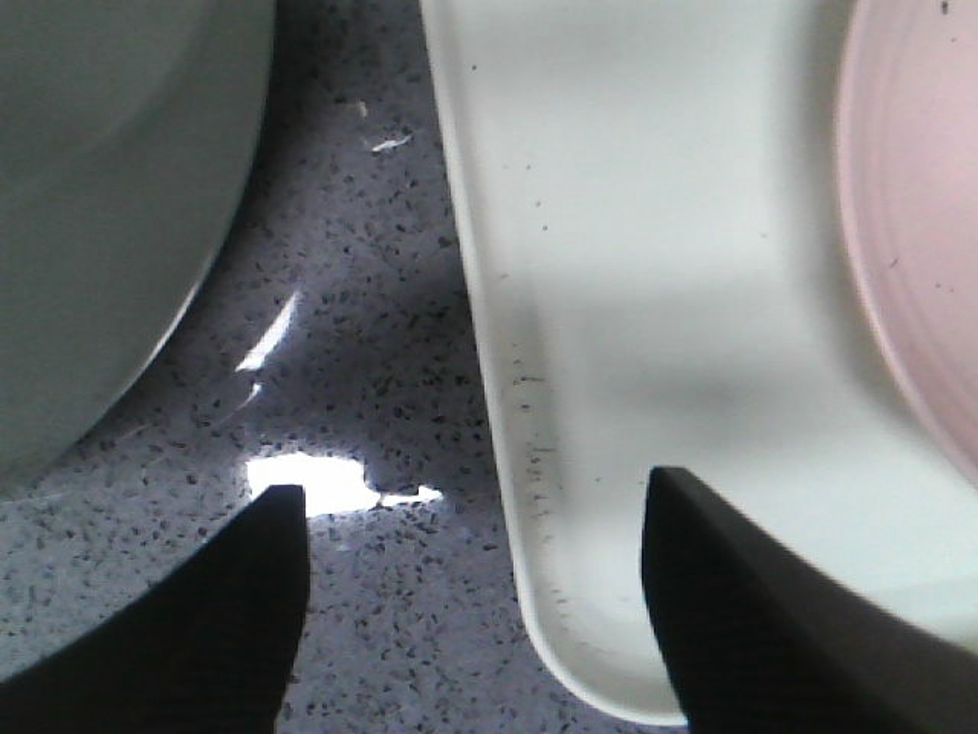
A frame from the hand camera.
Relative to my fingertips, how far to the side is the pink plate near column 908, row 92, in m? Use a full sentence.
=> Centering the tool tip on the pink plate near column 908, row 92 calls for a sideways translation of 0.101 m to the right.
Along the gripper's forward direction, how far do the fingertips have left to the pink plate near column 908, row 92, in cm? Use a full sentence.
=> The axial distance from the jaws to the pink plate near column 908, row 92 is 7.8 cm.
